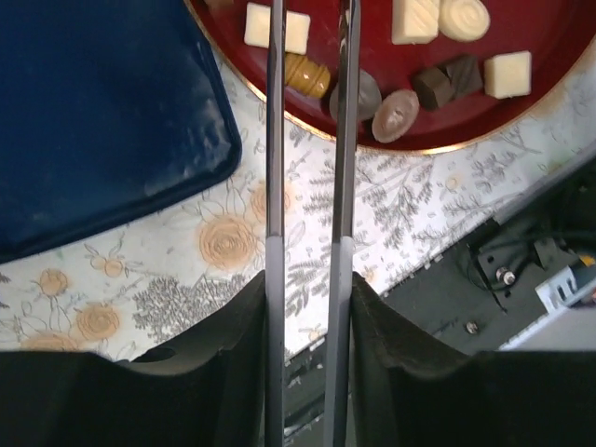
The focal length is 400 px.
### Splitting the image down the middle and listing items per half, on which half's list, left or right, does the red plate @ <545, 27> appear?
right

### Which side edge of the image is the red plate @ <545, 27> not close to, left or right?
left

